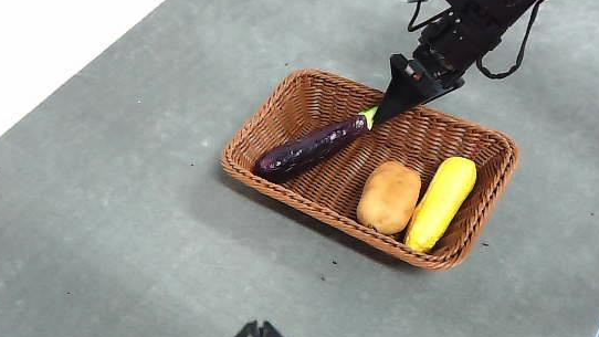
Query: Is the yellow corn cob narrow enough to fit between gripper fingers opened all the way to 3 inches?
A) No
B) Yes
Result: B
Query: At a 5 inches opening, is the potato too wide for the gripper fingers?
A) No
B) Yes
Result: A
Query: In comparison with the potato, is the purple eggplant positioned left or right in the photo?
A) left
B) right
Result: A
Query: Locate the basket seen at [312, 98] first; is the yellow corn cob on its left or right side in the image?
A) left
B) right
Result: B
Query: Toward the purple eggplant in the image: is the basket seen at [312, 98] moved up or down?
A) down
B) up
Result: A
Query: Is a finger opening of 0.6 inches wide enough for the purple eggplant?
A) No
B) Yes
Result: A
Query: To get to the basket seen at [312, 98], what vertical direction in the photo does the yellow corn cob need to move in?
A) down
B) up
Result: B
